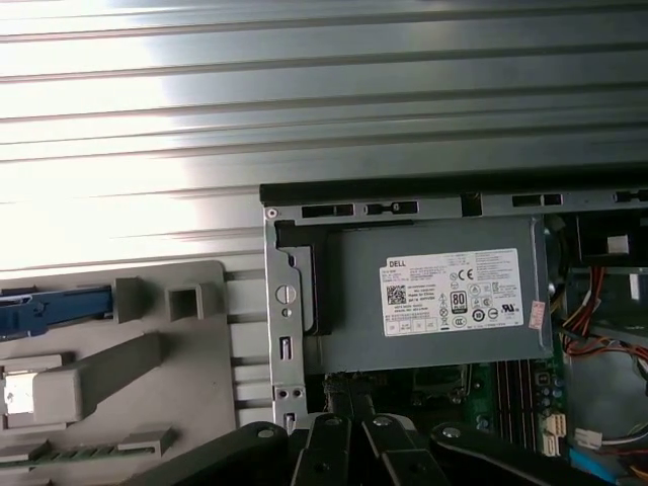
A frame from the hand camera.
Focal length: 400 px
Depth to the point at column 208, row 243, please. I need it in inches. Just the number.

14.6

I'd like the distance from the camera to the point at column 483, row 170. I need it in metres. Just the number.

0.379

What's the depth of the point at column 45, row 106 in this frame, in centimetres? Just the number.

37.1

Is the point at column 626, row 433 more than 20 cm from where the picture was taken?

Yes.

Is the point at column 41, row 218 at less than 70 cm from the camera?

Yes.

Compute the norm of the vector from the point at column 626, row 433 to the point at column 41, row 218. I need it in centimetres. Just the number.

57.2

